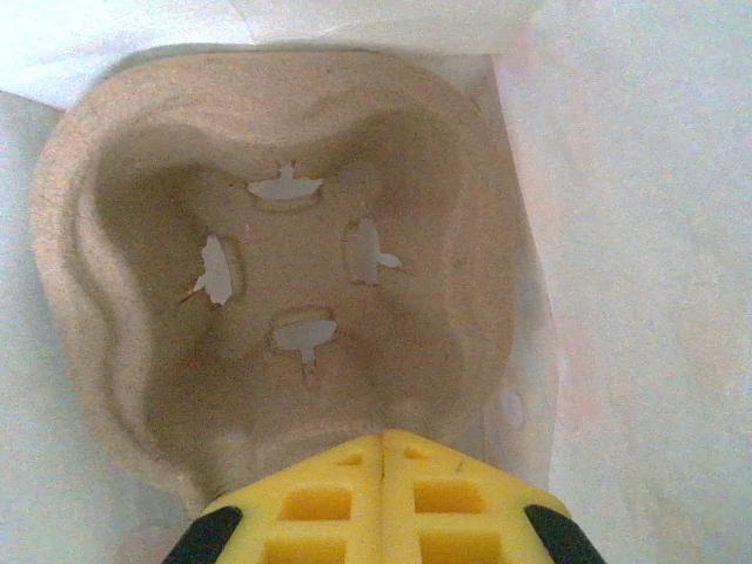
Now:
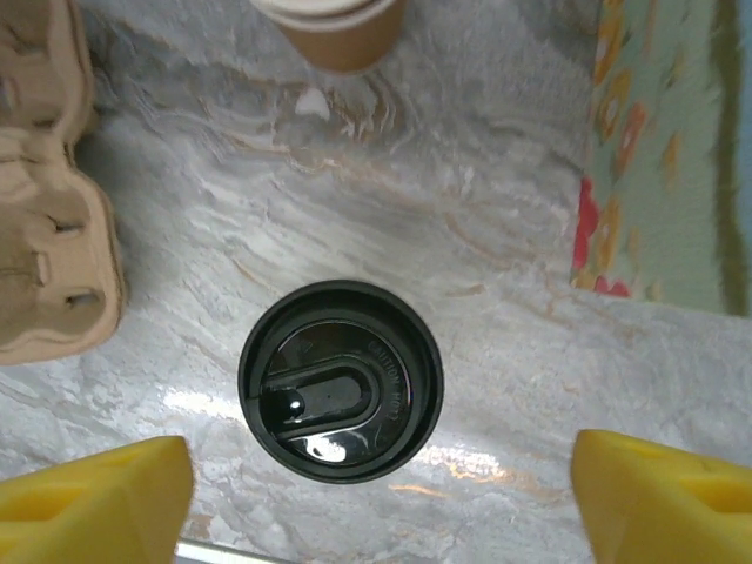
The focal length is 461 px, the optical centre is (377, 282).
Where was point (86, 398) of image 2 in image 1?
out of view
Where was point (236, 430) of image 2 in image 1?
out of view
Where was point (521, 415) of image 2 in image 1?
out of view
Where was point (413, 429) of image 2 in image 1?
out of view
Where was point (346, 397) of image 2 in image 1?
out of view
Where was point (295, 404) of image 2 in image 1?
out of view
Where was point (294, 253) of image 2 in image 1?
out of view
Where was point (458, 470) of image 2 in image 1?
out of view
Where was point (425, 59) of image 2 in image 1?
out of view
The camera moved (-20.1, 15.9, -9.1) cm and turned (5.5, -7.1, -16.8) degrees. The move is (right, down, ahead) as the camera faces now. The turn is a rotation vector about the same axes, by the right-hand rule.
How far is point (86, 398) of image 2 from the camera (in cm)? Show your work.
Same point in image 1: out of view, so can't triangulate
Depth ~ 29.8 cm
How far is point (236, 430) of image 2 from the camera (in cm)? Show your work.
Same point in image 1: out of view, so can't triangulate
Depth ~ 29.6 cm
